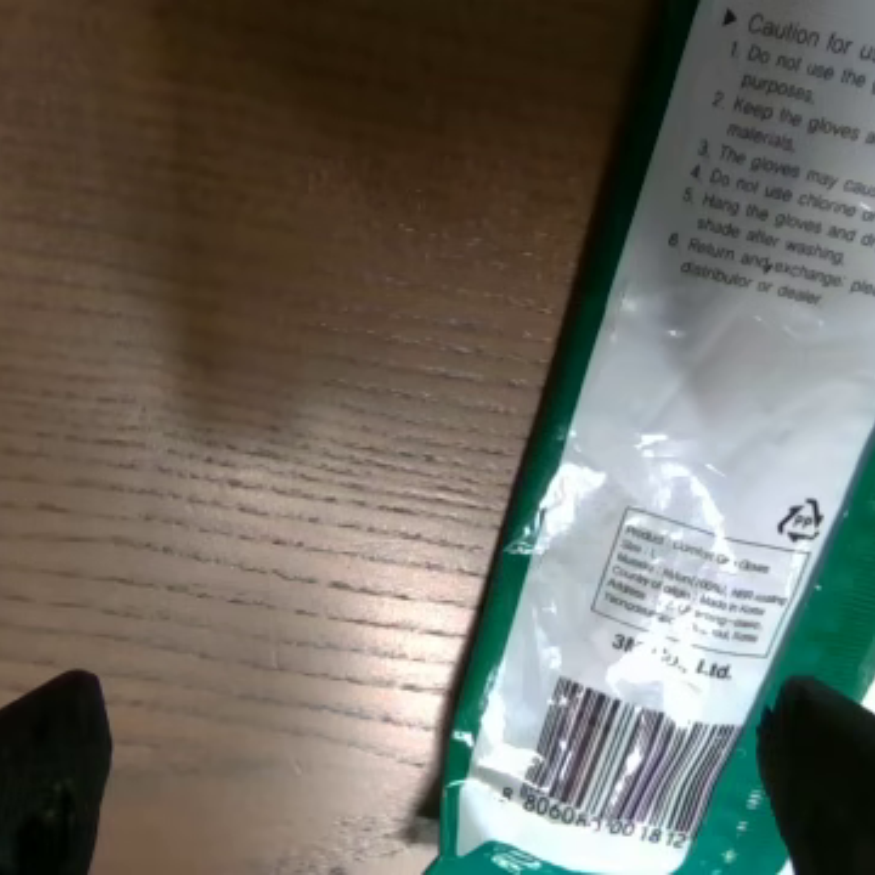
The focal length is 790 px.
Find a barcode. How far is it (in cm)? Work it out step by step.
Location: (628, 766)
Edge pixels: (541, 737), (712, 785)
Apparent size = sqrt((712 - 541)^2 + (785 - 737)^2) = 178 px
Actual size ≈ 3.4 cm
Depth = focal length * actual size / apparent size = 790 * 3.4 / 178 = 15.1 cm
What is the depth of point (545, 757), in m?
0.153
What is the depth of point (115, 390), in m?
0.137
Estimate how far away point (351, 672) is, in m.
0.157
